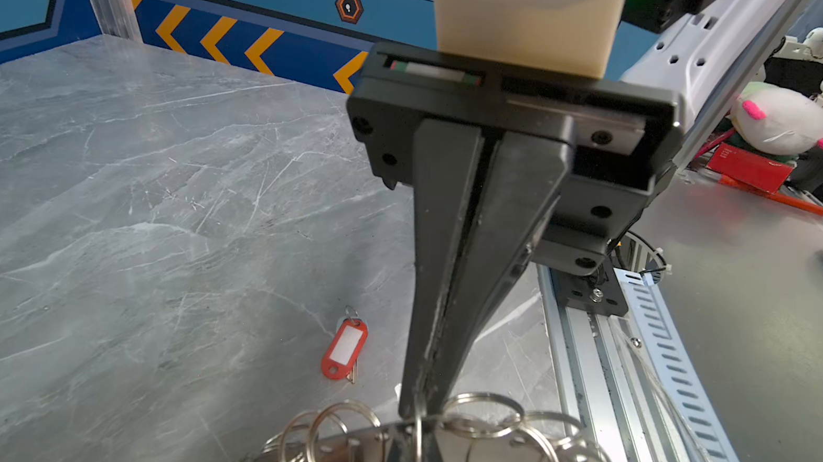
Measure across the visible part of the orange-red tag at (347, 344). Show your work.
Physical size ≈ 4.7 cm
Endpoints: (329, 378), (361, 320)
Size in pixels = √((361 - 329)² + (378 - 320)²) = 66 px
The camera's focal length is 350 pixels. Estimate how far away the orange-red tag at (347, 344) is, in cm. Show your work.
Depth = focal length × physical size / size in pixels = 350 × 4.7 / 66 = 24.9 cm
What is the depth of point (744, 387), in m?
0.312
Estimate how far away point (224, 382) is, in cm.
23.2
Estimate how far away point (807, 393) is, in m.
0.320
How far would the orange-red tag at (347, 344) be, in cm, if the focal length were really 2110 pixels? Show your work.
Depth = focal length × physical size / size in pixels = 2110 × 4.7 / 66 = 150.3 cm
